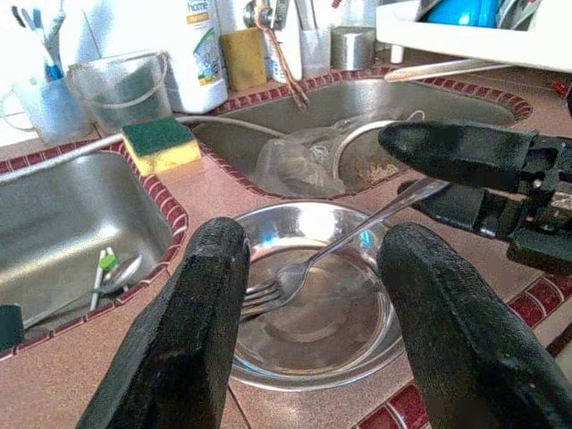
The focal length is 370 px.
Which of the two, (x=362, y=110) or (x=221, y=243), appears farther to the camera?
(x=362, y=110)

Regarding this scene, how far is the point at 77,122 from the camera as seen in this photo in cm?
47.7

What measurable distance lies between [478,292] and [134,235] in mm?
500

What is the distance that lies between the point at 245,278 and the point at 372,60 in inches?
26.80

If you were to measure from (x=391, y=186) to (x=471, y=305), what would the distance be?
266 mm

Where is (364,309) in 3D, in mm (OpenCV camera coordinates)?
(46, 59, 216)

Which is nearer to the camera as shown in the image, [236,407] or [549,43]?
[236,407]

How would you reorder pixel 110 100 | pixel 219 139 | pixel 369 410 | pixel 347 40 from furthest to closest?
pixel 347 40, pixel 219 139, pixel 110 100, pixel 369 410

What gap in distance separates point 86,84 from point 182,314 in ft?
1.520

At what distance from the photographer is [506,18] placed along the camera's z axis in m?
0.563

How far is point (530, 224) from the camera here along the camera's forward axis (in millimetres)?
169

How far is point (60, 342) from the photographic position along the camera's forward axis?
0.697 ft

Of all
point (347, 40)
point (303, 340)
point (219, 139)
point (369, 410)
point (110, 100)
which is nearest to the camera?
point (369, 410)

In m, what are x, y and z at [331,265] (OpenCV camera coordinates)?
(0.029, 0.036, 0.243)

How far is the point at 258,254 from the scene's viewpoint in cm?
24.6

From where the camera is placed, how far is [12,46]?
45.4 centimetres

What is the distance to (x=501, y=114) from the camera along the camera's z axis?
0.502 meters

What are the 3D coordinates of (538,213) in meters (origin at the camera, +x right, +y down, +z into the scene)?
(0.116, 0.001, 0.165)

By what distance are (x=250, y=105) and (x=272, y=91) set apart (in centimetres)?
5.3

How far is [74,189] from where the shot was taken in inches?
18.81

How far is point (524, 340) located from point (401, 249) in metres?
0.036

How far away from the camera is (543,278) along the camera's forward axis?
0.223 m

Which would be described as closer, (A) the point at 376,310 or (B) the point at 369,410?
(B) the point at 369,410
